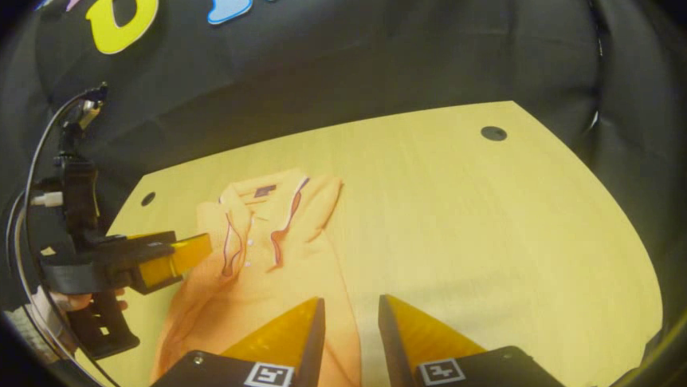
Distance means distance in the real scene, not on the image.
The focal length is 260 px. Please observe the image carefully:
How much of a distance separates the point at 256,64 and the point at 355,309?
0.587 m

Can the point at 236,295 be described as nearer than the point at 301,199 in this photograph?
Yes

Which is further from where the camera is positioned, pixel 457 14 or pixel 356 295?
pixel 457 14

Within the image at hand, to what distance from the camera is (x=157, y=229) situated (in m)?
0.465

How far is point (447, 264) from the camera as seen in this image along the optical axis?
0.916 ft

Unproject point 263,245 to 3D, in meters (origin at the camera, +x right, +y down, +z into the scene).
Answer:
(-0.119, 0.088, 0.362)

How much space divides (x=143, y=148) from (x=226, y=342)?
2.549 feet

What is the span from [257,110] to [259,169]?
0.183m

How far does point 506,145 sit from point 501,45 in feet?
1.011

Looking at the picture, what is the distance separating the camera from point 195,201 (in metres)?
0.516

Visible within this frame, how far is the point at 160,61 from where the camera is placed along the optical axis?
460 millimetres

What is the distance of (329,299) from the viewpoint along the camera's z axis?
10.91 inches

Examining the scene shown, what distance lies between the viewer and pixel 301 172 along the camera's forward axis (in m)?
0.505

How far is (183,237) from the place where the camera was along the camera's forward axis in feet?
1.379

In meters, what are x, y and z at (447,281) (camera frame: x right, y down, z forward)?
(0.118, 0.114, 0.261)

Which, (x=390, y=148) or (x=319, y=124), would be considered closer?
(x=390, y=148)

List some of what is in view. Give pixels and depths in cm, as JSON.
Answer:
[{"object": "shirt", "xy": [259, 272], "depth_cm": 32.7}]

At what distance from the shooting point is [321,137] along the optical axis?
1.987 ft
